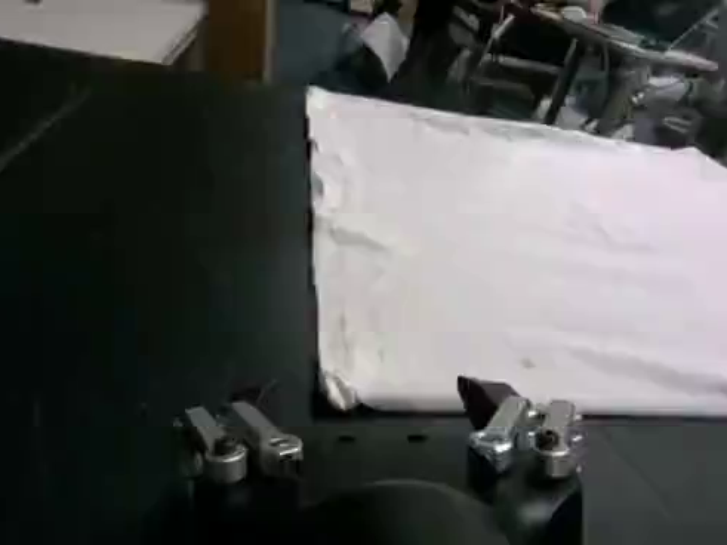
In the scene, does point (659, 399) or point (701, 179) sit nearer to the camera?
point (659, 399)

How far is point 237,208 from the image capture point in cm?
38.0

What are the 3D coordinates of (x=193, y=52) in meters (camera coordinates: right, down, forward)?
(-0.398, -0.513, 1.124)

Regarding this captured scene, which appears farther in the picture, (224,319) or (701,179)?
(701,179)

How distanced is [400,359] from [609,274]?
8.51 inches

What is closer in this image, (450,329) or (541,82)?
(450,329)

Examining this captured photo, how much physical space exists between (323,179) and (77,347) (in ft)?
0.833

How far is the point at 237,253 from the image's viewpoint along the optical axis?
33.6 cm

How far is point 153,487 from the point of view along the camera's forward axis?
0.654ft

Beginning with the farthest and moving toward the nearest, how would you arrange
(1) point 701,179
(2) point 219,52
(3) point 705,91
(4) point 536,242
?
(3) point 705,91, (2) point 219,52, (1) point 701,179, (4) point 536,242

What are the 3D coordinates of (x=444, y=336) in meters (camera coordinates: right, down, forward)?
(0.050, 0.040, 0.302)

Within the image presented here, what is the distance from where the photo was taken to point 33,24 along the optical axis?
679 mm

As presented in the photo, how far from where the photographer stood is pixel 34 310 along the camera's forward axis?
0.856 ft

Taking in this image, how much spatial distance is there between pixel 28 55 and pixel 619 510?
2.318 ft

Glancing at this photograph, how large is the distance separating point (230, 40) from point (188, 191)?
0.828 m

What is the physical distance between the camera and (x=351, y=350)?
27.9 cm

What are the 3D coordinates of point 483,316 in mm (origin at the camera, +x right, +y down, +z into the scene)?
(79, 29, 324)

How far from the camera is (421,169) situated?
1.613 feet

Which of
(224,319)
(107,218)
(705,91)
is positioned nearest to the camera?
(224,319)

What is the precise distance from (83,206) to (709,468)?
0.420 m

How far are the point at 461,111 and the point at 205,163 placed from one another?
1373 mm

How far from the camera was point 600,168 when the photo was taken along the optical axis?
0.578 meters

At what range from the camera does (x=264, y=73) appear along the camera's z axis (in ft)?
3.482
